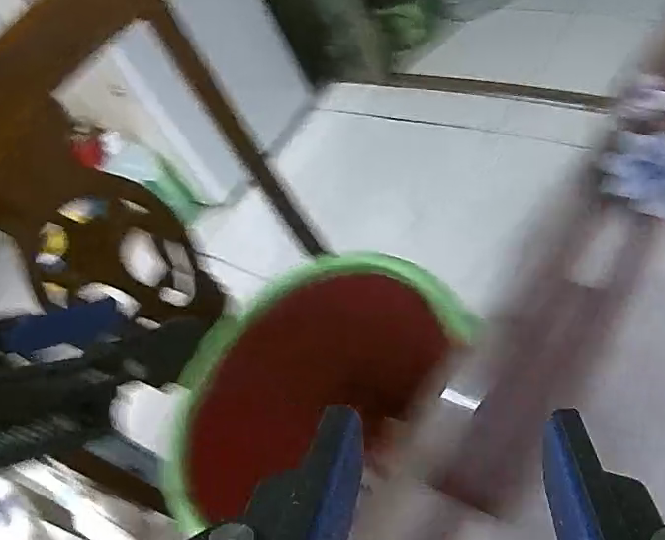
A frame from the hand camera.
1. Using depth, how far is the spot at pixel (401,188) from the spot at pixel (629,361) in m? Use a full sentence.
From the spot at pixel (401,188) to the spot at pixel (629,361) it is 1.27 m.
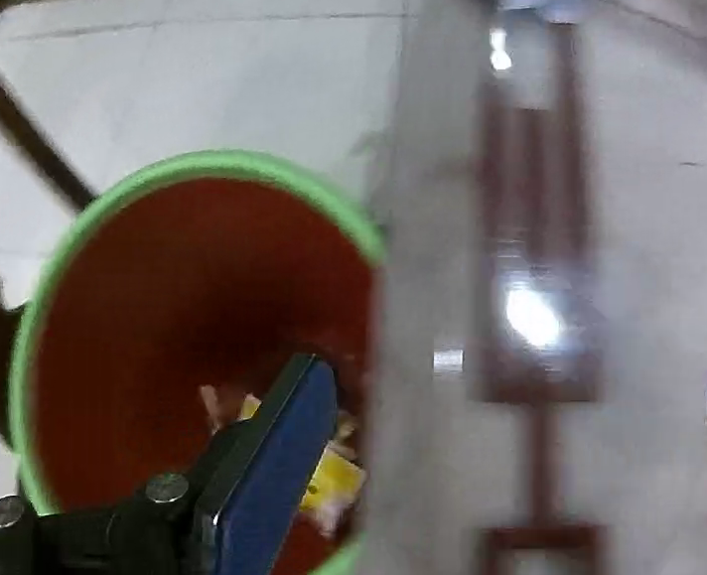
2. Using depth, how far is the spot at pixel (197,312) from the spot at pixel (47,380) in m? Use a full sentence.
From the spot at pixel (197,312) to the spot at pixel (47,380) it is 0.14 m.
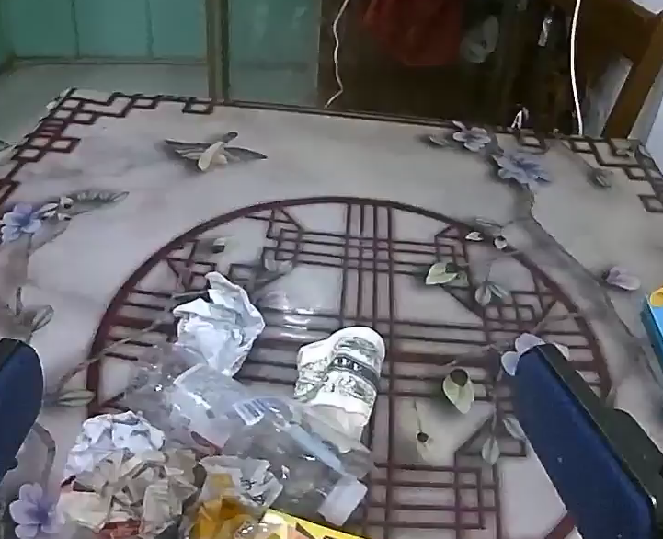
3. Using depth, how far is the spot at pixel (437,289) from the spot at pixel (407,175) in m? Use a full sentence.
From the spot at pixel (437,289) to the spot at pixel (407,175) it is 0.19 m.
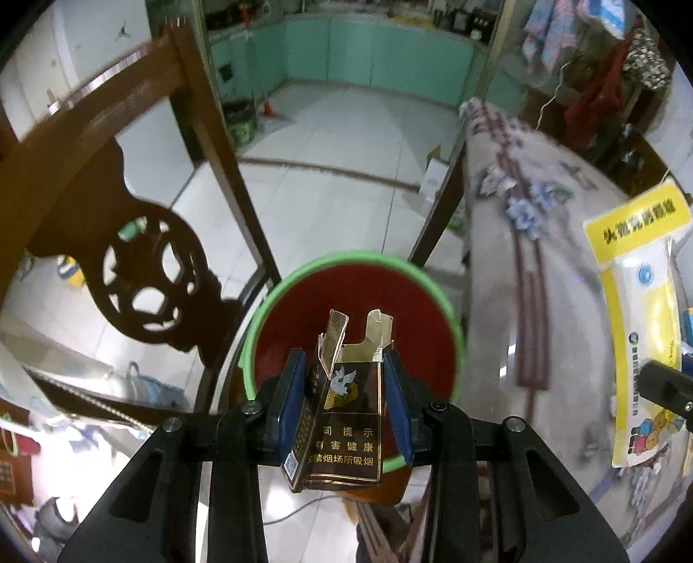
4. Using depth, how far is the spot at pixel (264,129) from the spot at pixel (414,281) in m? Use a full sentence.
From the spot at pixel (264,129) to the spot at pixel (414,281) it is 1.74 m.
